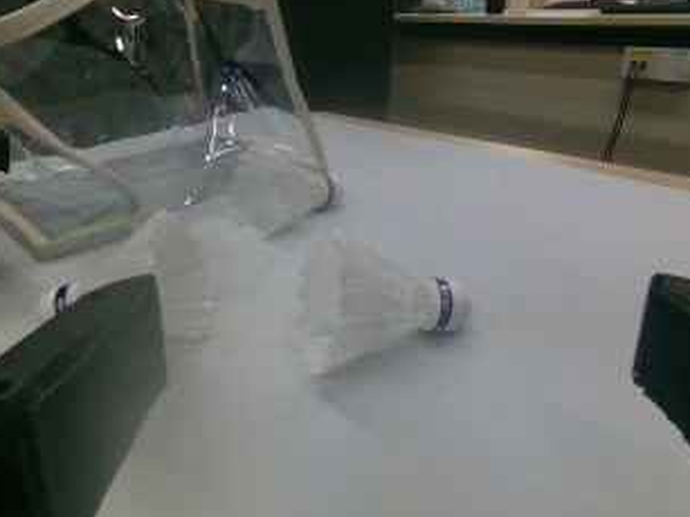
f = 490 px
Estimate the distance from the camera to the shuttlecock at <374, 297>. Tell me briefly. Estimated at 7.8 inches.
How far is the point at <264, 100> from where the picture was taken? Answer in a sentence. It's about 16.7 inches away.
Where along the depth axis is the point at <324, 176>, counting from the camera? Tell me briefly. Depth: 14.3 inches.
